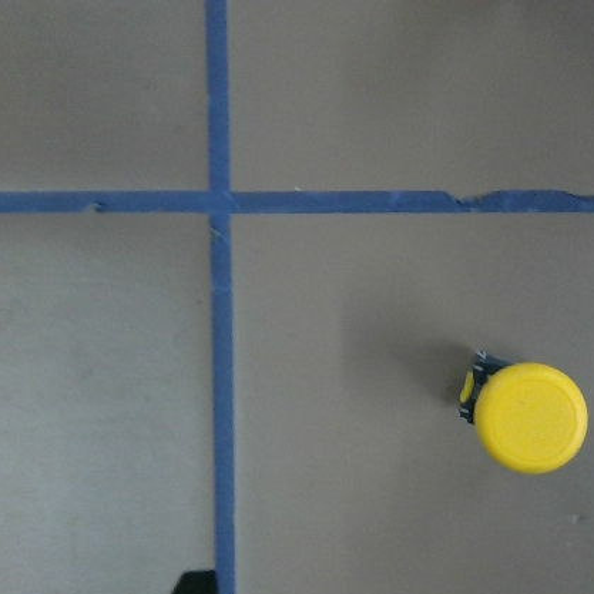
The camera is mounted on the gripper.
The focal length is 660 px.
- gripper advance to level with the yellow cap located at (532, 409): 0.070 m
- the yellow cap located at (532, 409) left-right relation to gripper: Right
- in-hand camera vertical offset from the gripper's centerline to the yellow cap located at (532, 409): Up 0.027 m
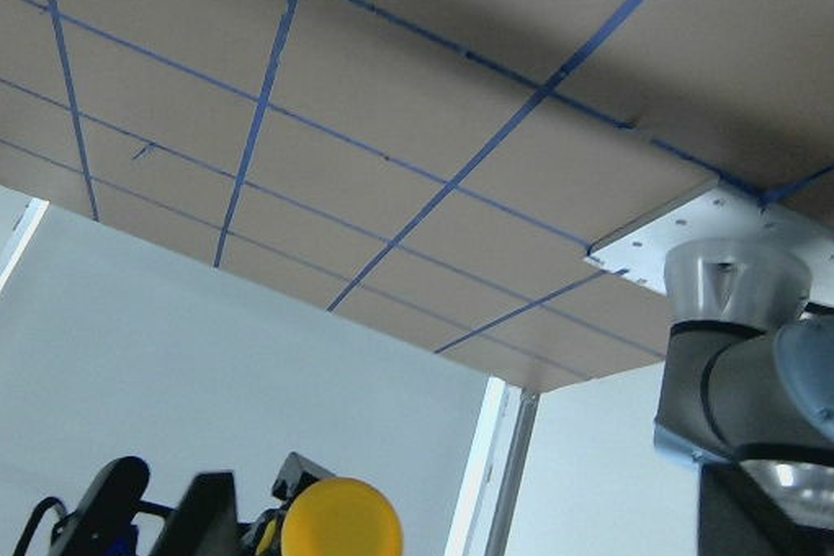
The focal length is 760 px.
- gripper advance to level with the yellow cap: 0.105 m
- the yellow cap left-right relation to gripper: Left
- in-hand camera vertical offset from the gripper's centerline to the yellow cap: Down 0.071 m
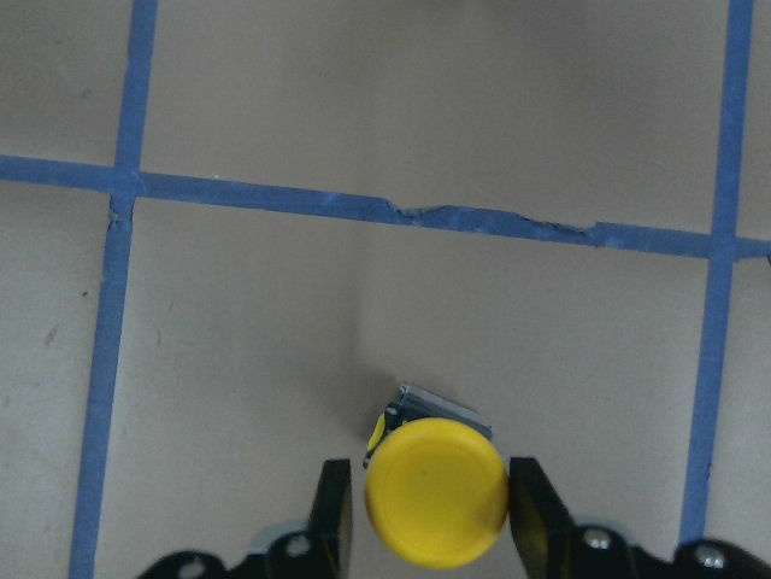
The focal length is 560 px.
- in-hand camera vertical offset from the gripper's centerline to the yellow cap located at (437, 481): Up 0.010 m
